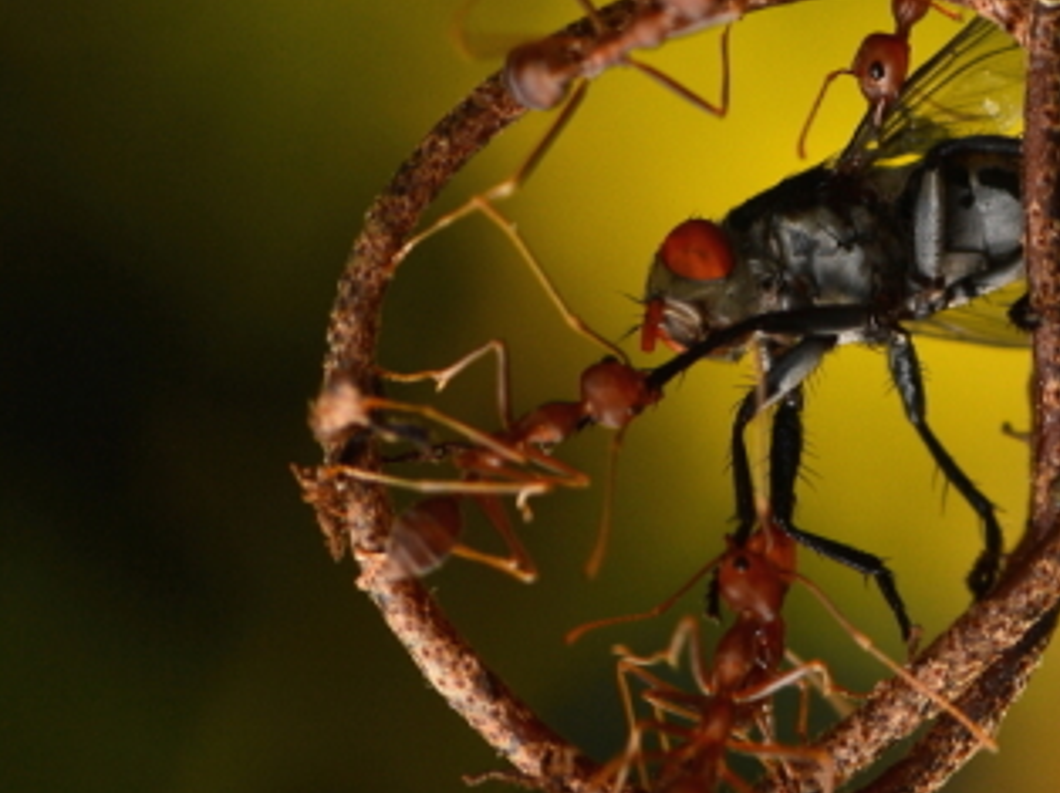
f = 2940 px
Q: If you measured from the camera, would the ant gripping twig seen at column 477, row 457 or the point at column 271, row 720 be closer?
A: the ant gripping twig seen at column 477, row 457
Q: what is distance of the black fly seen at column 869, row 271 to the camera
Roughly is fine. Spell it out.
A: six centimetres
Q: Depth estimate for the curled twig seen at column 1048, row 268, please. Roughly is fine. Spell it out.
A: five centimetres
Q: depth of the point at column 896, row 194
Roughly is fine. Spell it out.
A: six centimetres
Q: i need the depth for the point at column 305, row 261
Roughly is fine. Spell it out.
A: eight centimetres
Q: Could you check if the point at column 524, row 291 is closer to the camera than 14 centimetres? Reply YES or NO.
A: YES
